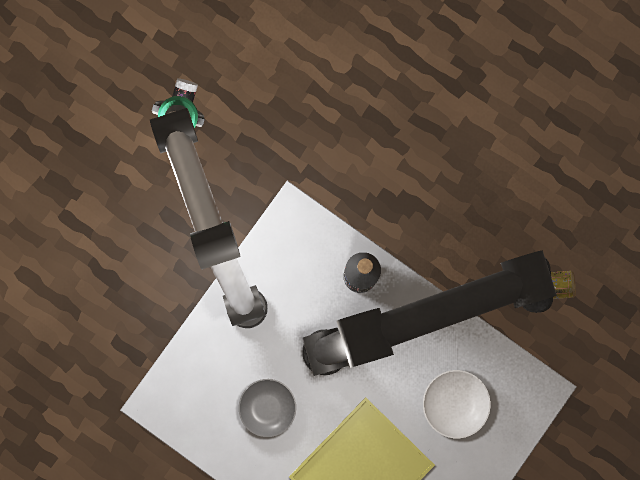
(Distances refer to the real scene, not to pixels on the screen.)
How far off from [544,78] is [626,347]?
0.831 metres

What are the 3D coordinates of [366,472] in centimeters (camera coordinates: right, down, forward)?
(10.3, 51.6, 278.7)

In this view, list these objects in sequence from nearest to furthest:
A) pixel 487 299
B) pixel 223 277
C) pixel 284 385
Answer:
1. pixel 487 299
2. pixel 223 277
3. pixel 284 385

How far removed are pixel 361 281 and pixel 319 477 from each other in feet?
1.574

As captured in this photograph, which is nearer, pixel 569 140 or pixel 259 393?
pixel 259 393

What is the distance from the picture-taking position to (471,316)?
7.159 ft

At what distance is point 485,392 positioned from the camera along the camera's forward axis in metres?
2.777

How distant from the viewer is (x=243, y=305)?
2603 mm

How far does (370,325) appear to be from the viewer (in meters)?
2.123

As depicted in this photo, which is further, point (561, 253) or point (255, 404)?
point (561, 253)

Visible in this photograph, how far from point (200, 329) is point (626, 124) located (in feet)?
5.202

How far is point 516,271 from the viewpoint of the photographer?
2.191 m

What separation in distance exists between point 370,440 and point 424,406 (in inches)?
5.67

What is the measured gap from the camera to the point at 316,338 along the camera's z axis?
8.587ft

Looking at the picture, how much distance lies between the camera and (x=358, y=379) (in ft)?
9.219

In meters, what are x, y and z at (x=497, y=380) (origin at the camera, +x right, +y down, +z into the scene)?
(0.398, 0.315, 2.810)

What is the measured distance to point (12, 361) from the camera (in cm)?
365.6

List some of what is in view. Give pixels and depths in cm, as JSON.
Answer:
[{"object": "bottle", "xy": [362, 272], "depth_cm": 253.2}]
